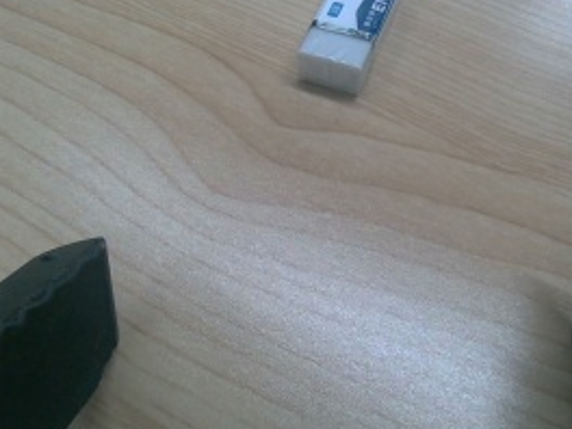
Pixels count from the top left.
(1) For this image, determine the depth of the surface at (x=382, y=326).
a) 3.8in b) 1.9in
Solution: a
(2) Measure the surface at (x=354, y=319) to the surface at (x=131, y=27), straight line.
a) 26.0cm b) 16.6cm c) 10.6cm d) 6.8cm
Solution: c
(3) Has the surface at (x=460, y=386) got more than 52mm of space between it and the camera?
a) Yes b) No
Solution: a
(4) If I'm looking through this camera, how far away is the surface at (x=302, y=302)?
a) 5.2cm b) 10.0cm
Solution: b
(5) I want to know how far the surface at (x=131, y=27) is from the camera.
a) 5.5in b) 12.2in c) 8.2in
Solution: a
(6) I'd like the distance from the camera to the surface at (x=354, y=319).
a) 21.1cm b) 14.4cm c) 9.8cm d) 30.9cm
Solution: c
